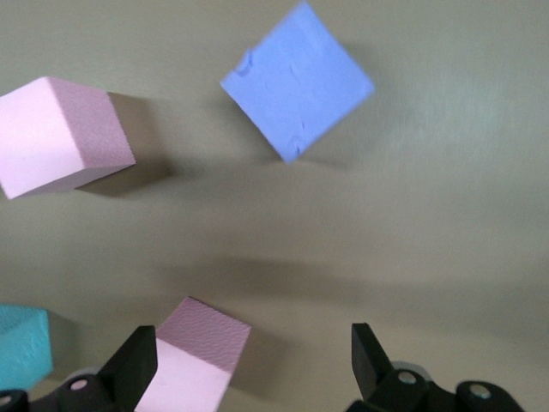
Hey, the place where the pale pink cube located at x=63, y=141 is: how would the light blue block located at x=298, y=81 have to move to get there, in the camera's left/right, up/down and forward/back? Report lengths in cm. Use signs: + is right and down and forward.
(-14.3, +2.7, +2.5)
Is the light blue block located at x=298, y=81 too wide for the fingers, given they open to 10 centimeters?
Nope.
